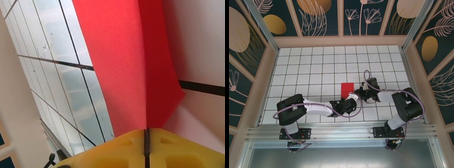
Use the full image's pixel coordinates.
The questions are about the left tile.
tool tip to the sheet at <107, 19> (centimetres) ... 6
